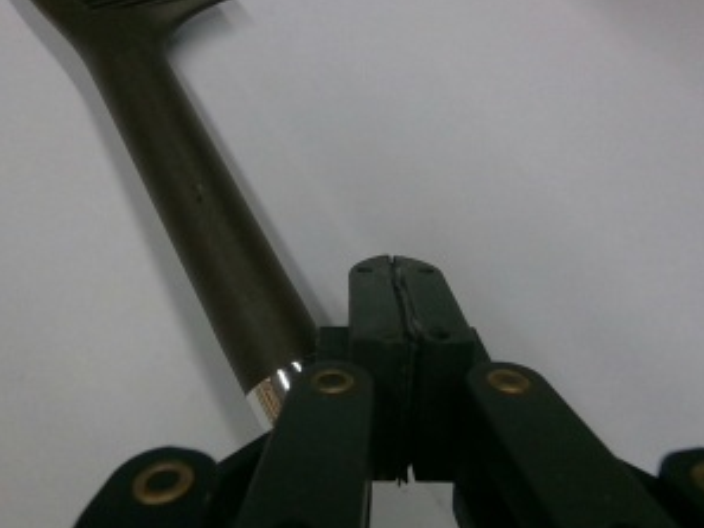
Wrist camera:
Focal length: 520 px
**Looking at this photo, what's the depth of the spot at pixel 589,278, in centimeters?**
It's about 13.3 centimeters away.

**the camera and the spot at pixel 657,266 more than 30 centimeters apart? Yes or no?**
no

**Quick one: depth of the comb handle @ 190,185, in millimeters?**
The camera is 105 millimeters from the comb handle @ 190,185.

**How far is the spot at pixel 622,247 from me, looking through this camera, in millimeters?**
Roughly 137 millimeters.

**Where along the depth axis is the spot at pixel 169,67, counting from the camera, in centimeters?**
Maybe 13.7 centimeters.

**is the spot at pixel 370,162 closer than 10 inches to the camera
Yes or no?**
yes

